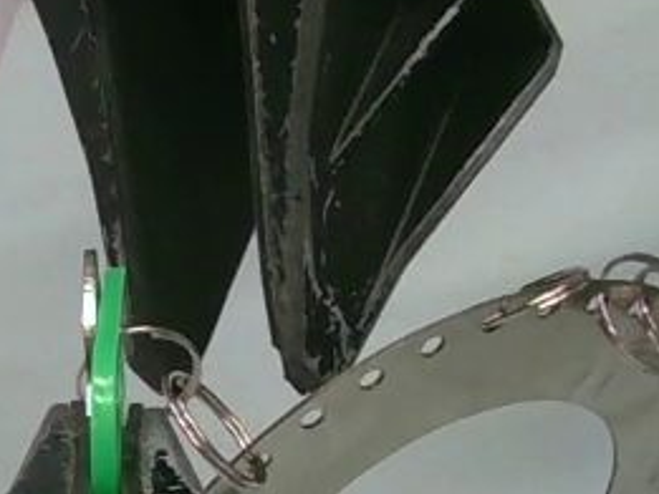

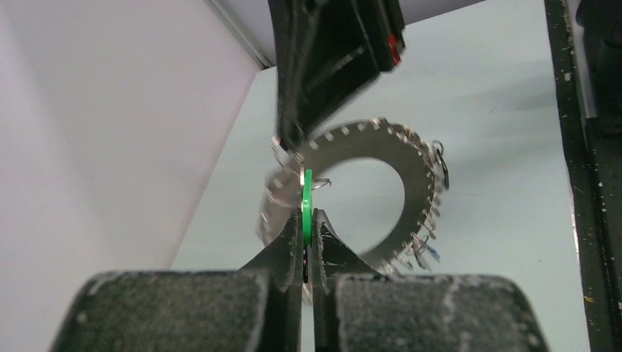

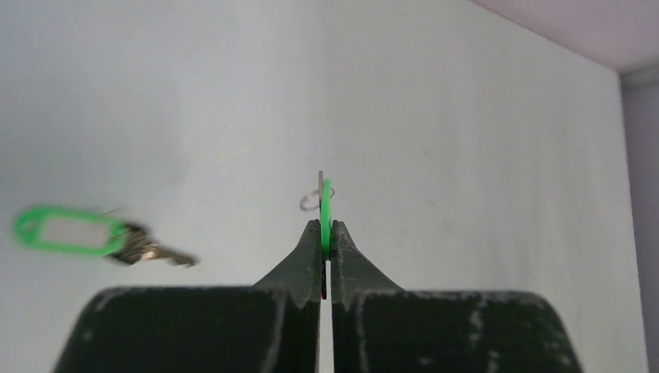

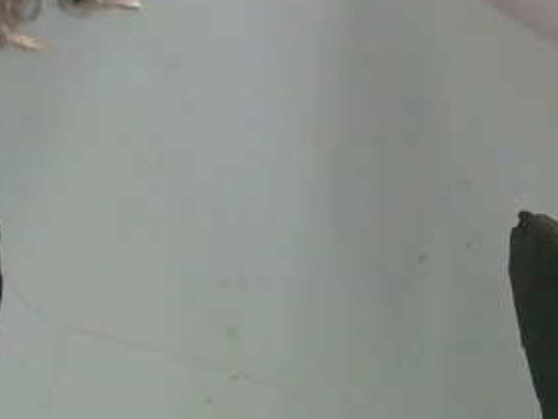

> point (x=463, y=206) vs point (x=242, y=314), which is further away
point (x=463, y=206)
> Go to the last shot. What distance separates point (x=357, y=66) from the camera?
60.2 cm
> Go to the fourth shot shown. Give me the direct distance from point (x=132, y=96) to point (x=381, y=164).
17.9 cm
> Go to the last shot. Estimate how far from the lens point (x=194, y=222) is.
47.8 cm
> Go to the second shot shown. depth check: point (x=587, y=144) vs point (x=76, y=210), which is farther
point (x=76, y=210)
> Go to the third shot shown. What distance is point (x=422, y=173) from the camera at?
34.5 cm
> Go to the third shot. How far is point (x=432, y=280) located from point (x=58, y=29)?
35.4 cm
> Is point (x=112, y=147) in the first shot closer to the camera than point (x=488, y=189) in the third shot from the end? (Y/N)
Y
